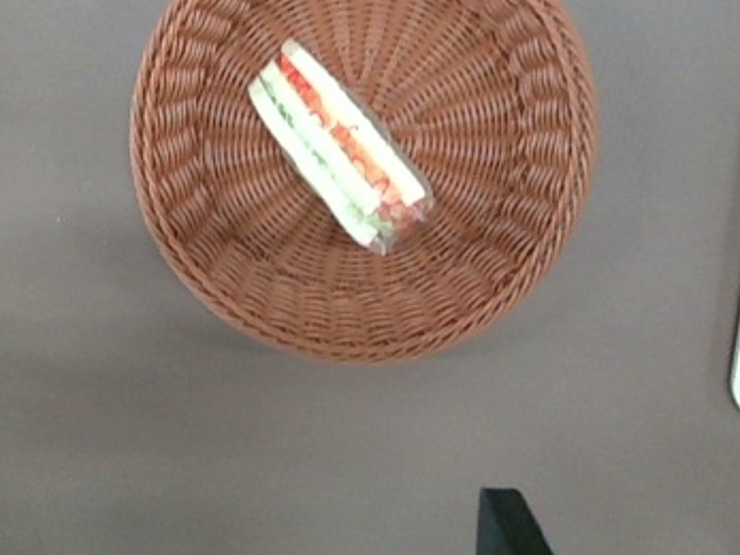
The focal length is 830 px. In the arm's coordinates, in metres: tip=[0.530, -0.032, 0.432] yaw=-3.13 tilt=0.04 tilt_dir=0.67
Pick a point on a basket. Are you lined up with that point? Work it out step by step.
Basket: at (510, 265)
Spot straight below the gripper: (299, 196)
Gap right in the image ≈ 0.141 m
Gap up in the image ≈ -0.042 m
Image right, in the arm's axes = (cos(yaw), sin(yaw)) = (cos(-3.13), sin(-3.13)) = (-1.000, -0.012)
Image up, in the arm's axes = (-sin(yaw), cos(yaw)) = (0.012, -1.000)
Move = gap right × image right + gap up × image up = 0.141 × (-1.000, -0.012) + (-0.042) × (0.012, -1.000) = (-0.142, 0.040) m
New position = tip + move = (0.530, -0.032) + (-0.142, 0.040) = (0.388, 0.008) m
Distance to move = √((-0.142)² + 0.040²) = 0.148 m
Lined up (within 0.02 m)? 0.148 ≥ 0.02, so no
